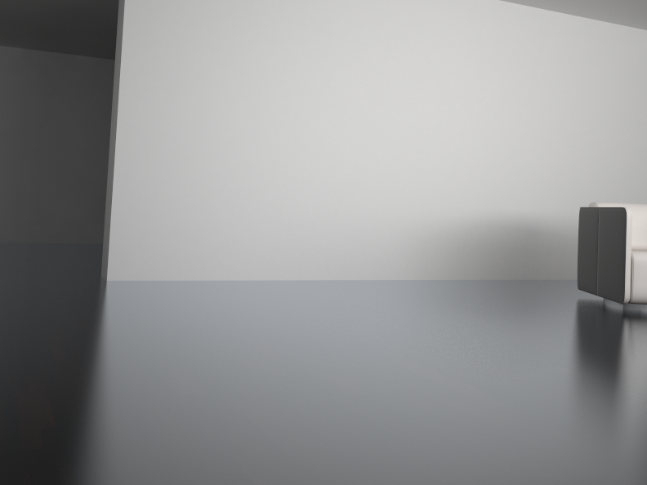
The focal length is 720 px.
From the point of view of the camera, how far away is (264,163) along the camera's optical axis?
544 cm

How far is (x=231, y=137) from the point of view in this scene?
210 inches

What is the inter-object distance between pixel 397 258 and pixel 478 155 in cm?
119

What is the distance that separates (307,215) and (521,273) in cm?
215

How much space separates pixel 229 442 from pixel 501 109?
5.13 m

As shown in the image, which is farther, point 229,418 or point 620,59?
point 620,59

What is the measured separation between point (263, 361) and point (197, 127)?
2905mm

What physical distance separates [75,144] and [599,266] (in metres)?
6.30

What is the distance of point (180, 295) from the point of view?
442cm

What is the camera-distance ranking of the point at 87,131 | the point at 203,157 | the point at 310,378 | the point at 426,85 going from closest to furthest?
the point at 310,378 → the point at 203,157 → the point at 426,85 → the point at 87,131

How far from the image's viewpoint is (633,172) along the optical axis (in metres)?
6.97

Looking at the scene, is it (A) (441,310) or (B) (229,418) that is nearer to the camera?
(B) (229,418)

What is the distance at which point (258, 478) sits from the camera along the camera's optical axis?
158cm

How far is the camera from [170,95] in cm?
513

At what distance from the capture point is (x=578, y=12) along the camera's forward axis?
6.47m

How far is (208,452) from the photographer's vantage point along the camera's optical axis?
1.72 m

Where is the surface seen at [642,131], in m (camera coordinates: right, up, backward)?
(3.18, 1.11, -7.00)

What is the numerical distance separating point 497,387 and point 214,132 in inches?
134

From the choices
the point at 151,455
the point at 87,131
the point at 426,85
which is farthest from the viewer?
the point at 87,131

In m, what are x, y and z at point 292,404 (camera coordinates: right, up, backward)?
(-0.09, -0.47, -2.14)

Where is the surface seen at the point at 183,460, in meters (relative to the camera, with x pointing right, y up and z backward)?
(-0.31, -0.48, -1.67)

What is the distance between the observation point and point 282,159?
550 cm

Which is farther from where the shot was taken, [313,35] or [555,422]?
[313,35]
